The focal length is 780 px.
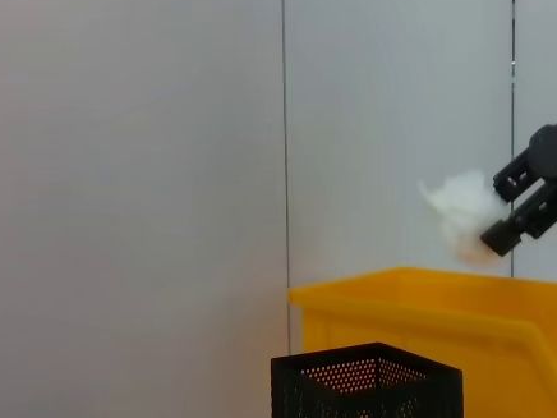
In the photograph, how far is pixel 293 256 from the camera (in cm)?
64.9

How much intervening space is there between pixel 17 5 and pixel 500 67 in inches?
23.82

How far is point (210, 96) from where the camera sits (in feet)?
1.89

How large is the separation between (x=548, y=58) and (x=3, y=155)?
0.66 metres

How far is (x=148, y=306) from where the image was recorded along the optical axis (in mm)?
538

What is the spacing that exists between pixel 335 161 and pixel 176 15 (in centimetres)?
20.7

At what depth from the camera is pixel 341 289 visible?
0.59m

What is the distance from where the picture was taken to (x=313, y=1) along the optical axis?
661 mm

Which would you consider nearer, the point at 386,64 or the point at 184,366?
the point at 184,366

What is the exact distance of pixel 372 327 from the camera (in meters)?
0.51

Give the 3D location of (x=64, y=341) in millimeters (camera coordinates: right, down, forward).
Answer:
(-135, 84, 490)

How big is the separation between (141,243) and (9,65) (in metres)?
0.14

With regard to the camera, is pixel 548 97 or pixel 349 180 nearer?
pixel 349 180

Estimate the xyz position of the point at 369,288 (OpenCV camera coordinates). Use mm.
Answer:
(72, 63, 617)

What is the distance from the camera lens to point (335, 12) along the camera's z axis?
2.236ft

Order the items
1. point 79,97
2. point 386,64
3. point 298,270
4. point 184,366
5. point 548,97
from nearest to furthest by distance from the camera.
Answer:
point 79,97 → point 184,366 → point 298,270 → point 386,64 → point 548,97

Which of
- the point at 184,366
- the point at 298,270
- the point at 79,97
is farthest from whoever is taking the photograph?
the point at 298,270

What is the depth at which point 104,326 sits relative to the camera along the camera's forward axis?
51.2 cm

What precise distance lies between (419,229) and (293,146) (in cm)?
21.0

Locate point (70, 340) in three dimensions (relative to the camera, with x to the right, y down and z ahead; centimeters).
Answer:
(-13.2, 8.4, 49.3)

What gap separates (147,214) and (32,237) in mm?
88

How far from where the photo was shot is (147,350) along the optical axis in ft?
1.77

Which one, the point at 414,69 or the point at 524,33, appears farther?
the point at 524,33
